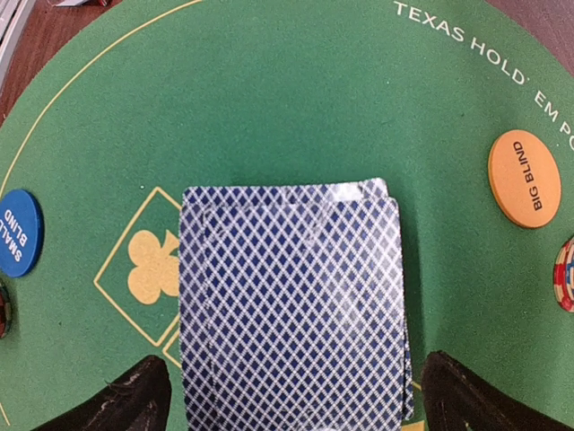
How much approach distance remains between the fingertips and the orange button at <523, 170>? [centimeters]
about 5.2 centimeters
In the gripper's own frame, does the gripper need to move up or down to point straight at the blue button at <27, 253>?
up
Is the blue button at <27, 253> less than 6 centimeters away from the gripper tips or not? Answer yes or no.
no
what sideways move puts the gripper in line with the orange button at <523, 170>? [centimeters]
11.0 centimeters to the right
